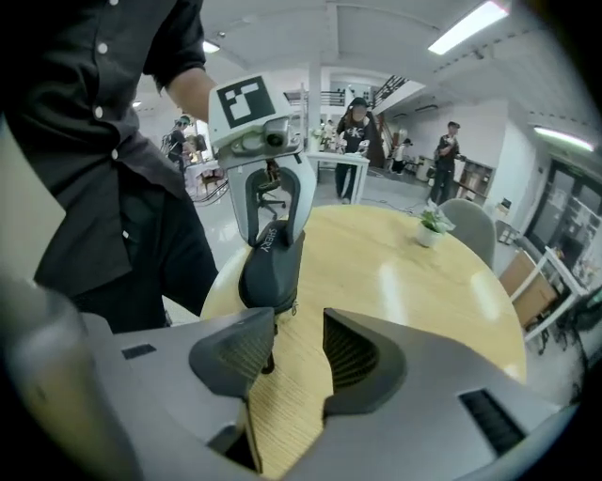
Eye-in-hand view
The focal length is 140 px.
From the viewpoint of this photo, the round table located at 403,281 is 0.20 metres away.
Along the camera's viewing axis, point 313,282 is 0.20 metres out.
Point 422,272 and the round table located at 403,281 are 0.06 metres apart.
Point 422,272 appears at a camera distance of 0.21 metres.
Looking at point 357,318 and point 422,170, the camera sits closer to point 357,318.
